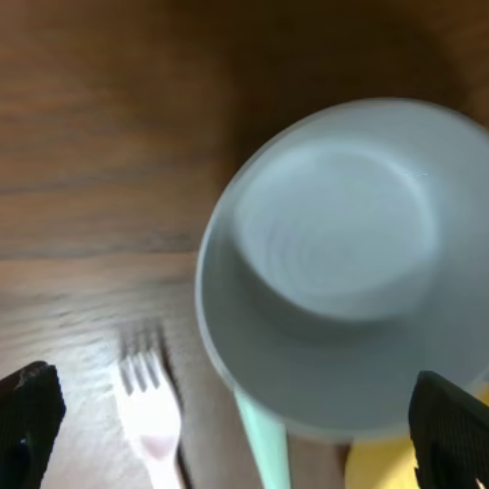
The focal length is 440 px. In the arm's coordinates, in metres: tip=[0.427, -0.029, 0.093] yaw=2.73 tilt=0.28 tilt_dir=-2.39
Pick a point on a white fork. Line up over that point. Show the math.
White fork: pixel (147, 405)
Going straight down, the gripper lands at: (210, 313)
Error right in the picture: about -0.027 m
Error up in the picture: about -0.056 m
Picture right, in the arm's axes = (cos(yaw), sin(yaw)) = (cos(2.73), sin(2.73)) = (-0.916, 0.400)
Picture up, in the arm's axes = (-sin(yaw), cos(yaw)) = (-0.400, -0.916)
Move = error right * picture right + error up * picture up = -0.027 * (-0.916, 0.400) + (-0.056) * (-0.400, -0.916) = (0.047, 0.040) m
Target = tip + move = (0.427, -0.029) + (0.047, 0.040) = (0.474, 0.011) m
Length of the move = sqrt(0.047^2 + 0.040^2) = 0.062 m
Lined up already (within 0.02 m)? 0.062 >= 0.02, so no
